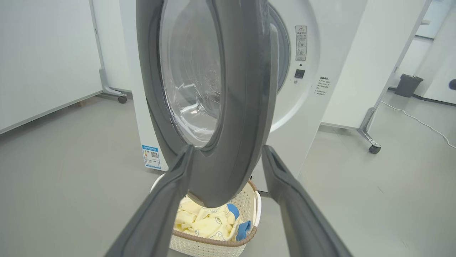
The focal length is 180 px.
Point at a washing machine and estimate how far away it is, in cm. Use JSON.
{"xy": [232, 89], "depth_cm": 13.9}
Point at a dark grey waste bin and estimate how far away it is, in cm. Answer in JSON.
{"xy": [409, 83], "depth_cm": 245.3}
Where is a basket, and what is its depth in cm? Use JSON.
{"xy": [197, 246], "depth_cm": 39.3}
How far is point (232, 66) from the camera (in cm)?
13.1
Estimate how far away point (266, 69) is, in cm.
12.4
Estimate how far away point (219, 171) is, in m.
0.181
